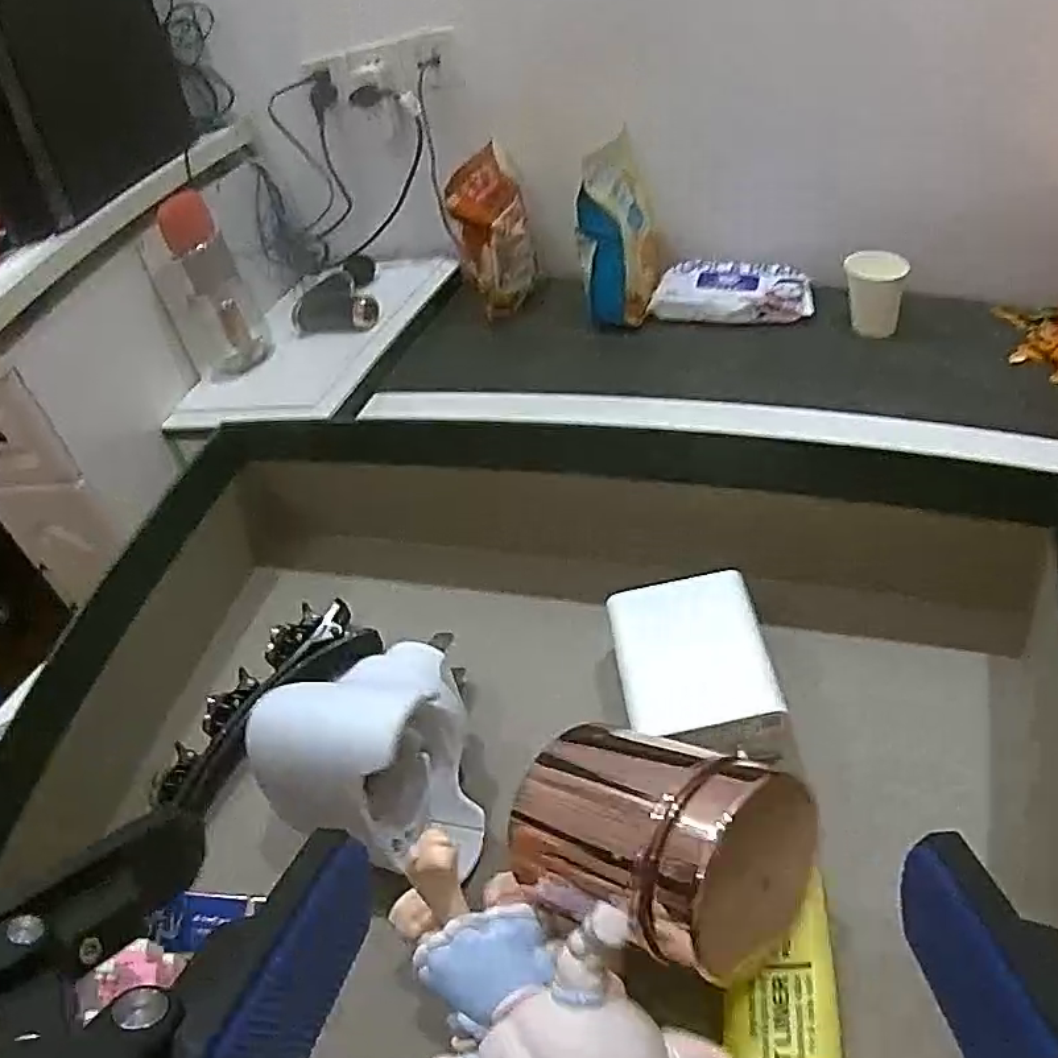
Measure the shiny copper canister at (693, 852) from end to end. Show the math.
True size ≈ 6.5 cm
Endpoints: (525, 777), (801, 901)
Size in the image = √((801 − 525)² + (901 − 777)²) = 303 px
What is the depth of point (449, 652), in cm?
25.4
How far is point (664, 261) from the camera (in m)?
1.005
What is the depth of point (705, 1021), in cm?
17.3
